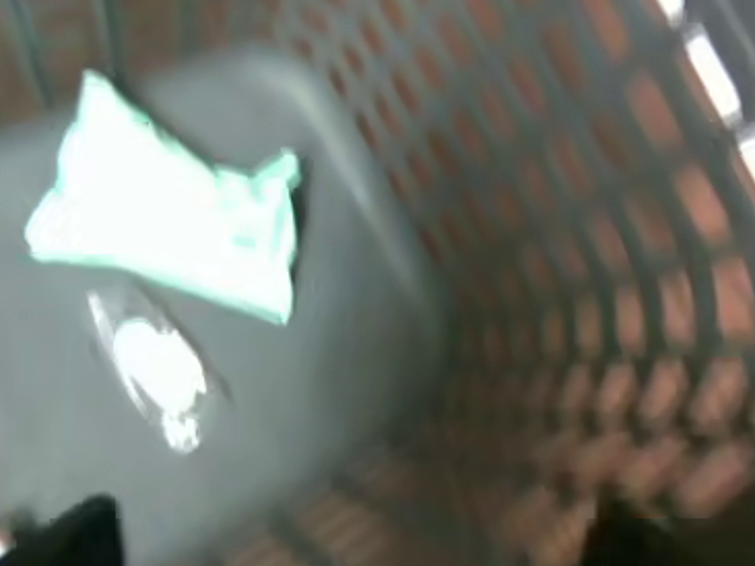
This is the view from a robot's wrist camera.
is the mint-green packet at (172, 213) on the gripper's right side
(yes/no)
No
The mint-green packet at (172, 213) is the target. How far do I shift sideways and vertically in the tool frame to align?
Left 3.7 inches; down 1.7 inches
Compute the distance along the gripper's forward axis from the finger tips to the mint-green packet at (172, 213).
10.3 inches
